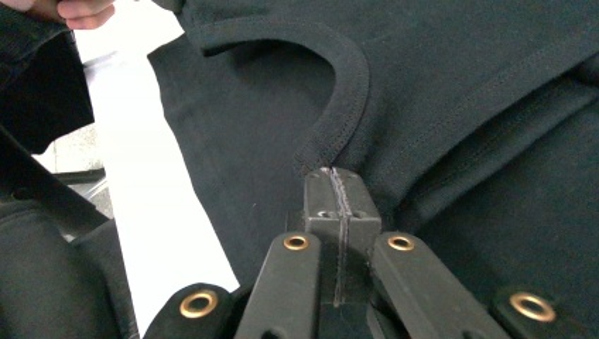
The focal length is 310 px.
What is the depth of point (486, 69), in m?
0.149
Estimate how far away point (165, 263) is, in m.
0.188
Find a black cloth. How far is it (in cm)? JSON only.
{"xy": [410, 92], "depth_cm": 16.2}
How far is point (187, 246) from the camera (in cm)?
18.8
